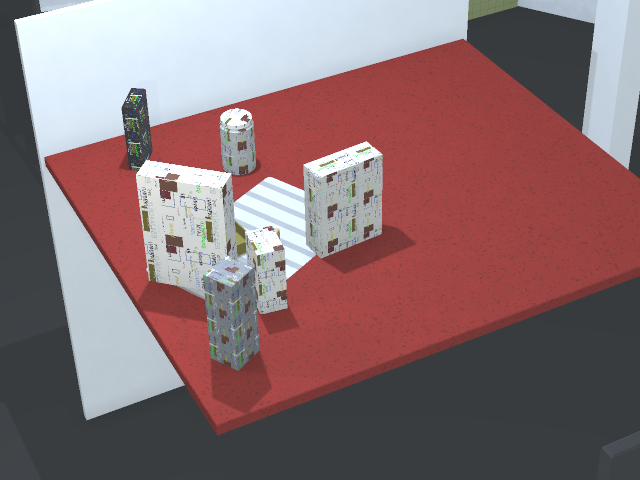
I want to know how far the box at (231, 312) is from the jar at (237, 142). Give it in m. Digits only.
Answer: 0.69
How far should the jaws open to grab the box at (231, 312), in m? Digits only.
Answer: 0.10
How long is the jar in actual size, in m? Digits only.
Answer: 0.16
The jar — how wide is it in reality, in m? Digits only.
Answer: 0.08
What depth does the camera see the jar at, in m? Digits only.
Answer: 3.21
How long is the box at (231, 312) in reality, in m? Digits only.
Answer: 0.24
